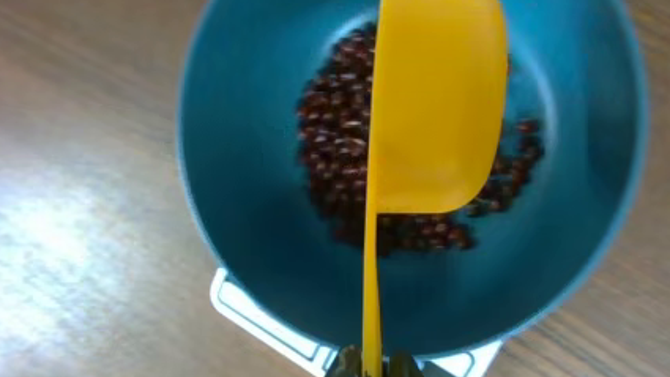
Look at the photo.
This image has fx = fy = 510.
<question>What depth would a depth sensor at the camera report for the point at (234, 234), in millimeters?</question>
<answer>213</answer>
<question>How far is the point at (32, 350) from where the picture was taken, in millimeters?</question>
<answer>375</answer>
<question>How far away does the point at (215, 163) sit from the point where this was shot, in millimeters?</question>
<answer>219</answer>
